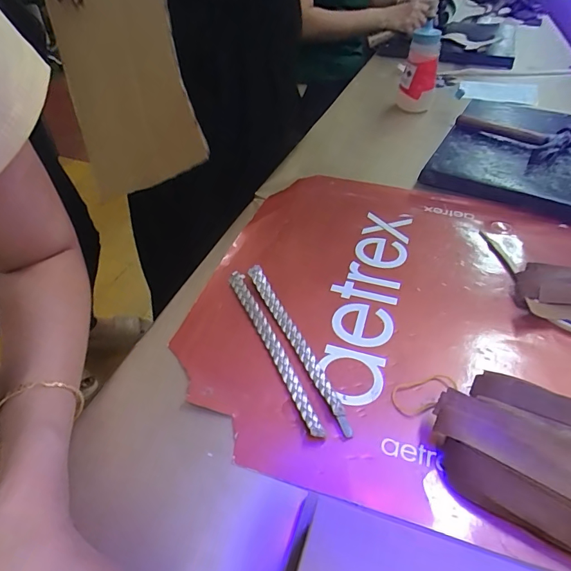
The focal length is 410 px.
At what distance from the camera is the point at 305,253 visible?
1.513ft

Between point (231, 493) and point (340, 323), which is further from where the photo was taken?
point (340, 323)

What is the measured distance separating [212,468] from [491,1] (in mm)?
1428

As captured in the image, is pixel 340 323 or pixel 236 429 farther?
pixel 340 323

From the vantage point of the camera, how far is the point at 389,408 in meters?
0.322

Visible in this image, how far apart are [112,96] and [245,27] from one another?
0.216 m

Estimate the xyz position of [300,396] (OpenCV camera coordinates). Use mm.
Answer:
(12, 87, 325)

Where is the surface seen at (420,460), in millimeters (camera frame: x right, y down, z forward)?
(95, 123, 291)

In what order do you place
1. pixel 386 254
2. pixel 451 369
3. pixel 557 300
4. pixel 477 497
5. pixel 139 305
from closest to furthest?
pixel 477 497 < pixel 451 369 < pixel 557 300 < pixel 386 254 < pixel 139 305

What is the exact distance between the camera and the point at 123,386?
0.334 m

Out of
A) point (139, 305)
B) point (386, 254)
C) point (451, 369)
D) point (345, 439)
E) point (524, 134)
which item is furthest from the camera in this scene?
point (139, 305)

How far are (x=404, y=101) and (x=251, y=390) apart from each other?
65.1 centimetres

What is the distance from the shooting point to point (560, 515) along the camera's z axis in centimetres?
24.5

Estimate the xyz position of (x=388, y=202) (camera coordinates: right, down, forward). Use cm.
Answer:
(13.2, -10.6, 53.1)

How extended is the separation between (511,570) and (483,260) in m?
0.326

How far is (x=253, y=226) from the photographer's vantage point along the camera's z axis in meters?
0.490

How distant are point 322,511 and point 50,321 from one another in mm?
215

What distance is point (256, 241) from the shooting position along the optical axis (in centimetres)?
47.5

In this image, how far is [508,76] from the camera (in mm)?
904

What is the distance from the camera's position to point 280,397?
0.326 metres

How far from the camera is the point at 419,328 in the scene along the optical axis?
37.5 cm

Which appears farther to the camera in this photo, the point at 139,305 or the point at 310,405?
the point at 139,305

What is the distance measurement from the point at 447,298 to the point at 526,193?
22.7cm
